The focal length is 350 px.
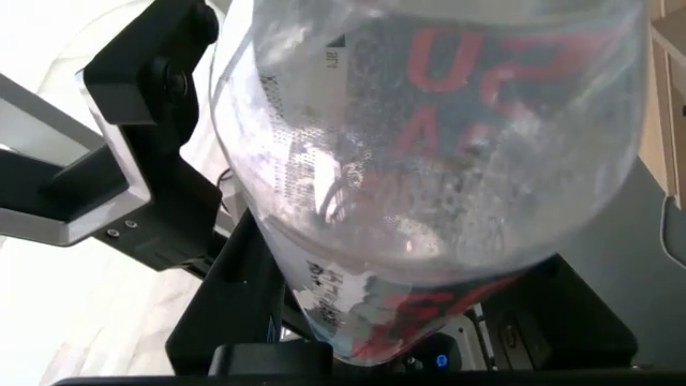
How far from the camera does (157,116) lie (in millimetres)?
157

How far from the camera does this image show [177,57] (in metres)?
0.174

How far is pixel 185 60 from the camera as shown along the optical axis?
181mm

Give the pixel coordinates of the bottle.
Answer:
(429, 160)

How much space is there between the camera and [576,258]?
3.635ft
